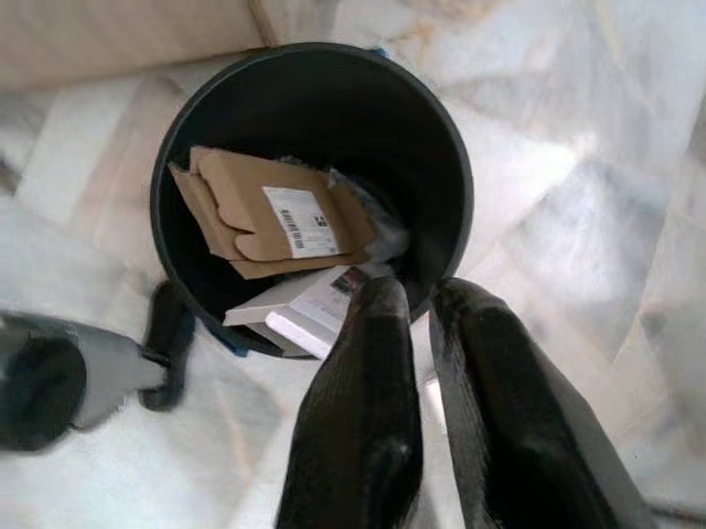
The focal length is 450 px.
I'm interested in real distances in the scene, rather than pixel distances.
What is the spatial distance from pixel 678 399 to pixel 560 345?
179mm

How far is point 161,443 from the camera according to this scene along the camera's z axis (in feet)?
2.200

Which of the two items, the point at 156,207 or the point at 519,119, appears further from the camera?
the point at 519,119

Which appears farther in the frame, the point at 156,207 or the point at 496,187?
the point at 496,187

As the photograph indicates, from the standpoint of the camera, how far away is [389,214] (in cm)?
65.6

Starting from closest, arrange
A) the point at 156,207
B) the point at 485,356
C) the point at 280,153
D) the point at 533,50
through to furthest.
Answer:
the point at 485,356
the point at 156,207
the point at 280,153
the point at 533,50

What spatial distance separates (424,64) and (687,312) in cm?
53.6

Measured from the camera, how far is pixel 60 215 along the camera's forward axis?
0.716 metres

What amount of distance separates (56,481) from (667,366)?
3.011 ft

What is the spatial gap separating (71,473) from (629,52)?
3.490 feet

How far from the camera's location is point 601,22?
2.258 feet

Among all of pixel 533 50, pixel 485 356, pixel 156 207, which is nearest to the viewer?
pixel 485 356

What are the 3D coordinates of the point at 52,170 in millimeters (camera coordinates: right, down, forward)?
(-484, -153, 723)

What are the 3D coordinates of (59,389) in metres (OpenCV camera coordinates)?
(-0.235, 0.100, 0.360)

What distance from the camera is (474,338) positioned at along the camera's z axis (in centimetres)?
6.9

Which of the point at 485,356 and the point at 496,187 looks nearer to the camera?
the point at 485,356

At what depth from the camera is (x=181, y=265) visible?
419 mm

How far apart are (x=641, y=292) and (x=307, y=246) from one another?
496 millimetres

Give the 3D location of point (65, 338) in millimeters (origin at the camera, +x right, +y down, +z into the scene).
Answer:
(-242, 63, 378)

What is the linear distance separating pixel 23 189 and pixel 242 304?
0.531 metres

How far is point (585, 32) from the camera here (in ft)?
2.257

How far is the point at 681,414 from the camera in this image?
63.6 cm

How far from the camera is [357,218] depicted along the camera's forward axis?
641mm
